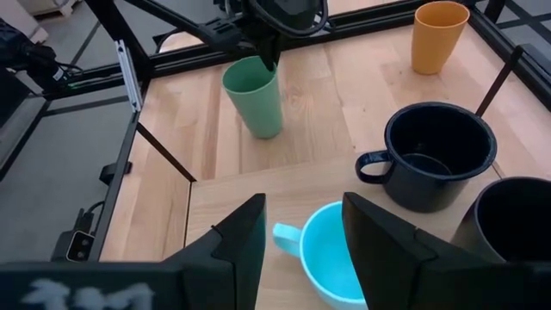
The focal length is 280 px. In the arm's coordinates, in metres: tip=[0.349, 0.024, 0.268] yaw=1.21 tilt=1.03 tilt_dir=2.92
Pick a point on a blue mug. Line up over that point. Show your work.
Blue mug: pixel (316, 244)
Going straight down, the gripper lands at: (327, 286)
Gap right in the picture ≈ -0.009 m
Gap up in the picture ≈ 0.046 m
Picture right, in the arm's axes = (cos(yaw), sin(yaw)) = (cos(1.21), sin(1.21)) = (0.353, 0.936)
Picture up, in the arm's axes = (-sin(yaw), cos(yaw)) = (-0.936, 0.353)
Move = gap right × picture right + gap up × picture up = -0.009 × (0.353, 0.936) + 0.046 × (-0.936, 0.353) = (-0.046, 0.008) m
Goal = tip + move = (0.349, 0.024) + (-0.046, 0.008) = (0.303, 0.032) m
Length of the move = √((-0.046)² + 0.008²) = 0.047 m
Lined up before the move (within 0.02 m)? 0.047 ≥ 0.02, so no
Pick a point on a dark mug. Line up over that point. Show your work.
Dark mug: pixel (441, 151)
Going straight down, the gripper lands at: (327, 286)
Gap right in the picture ≈ 0.153 m
Gap up in the picture ≈ 0.165 m
Picture right, in the arm's axes = (cos(yaw), sin(yaw)) = (cos(1.21), sin(1.21)) = (0.353, 0.936)
Picture up, in the arm's axes = (-sin(yaw), cos(yaw)) = (-0.936, 0.353)
Move = gap right × picture right + gap up × picture up = 0.153 × (0.353, 0.936) + 0.165 × (-0.936, 0.353) = (-0.100, 0.201) m
Goal = tip + move = (0.349, 0.024) + (-0.100, 0.201) = (0.249, 0.225) m
Length of the move = √((-0.100)² + 0.201²) = 0.225 m
Lined up before the move (within 0.02 m)? 0.225 ≥ 0.02, so no
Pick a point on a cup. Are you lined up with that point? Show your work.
Cup: pixel (250, 82)
Going straight down, the gripper lands at: (327, 286)
Gap right in the picture ≈ -0.095 m
Gap up in the picture ≈ 0.323 m
Picture right, in the arm's axes = (cos(yaw), sin(yaw)) = (cos(1.21), sin(1.21)) = (0.353, 0.936)
Picture up, in the arm's axes = (-sin(yaw), cos(yaw)) = (-0.936, 0.353)
Move = gap right × picture right + gap up × picture up = -0.095 × (0.353, 0.936) + 0.323 × (-0.936, 0.353) = (-0.336, 0.025) m
Goal = tip + move = (0.349, 0.024) + (-0.336, 0.025) = (0.013, 0.049) m
Length of the move = √((-0.336)² + 0.025²) = 0.337 m
Lined up (within 0.02 m)? 0.337 ≥ 0.02, so no
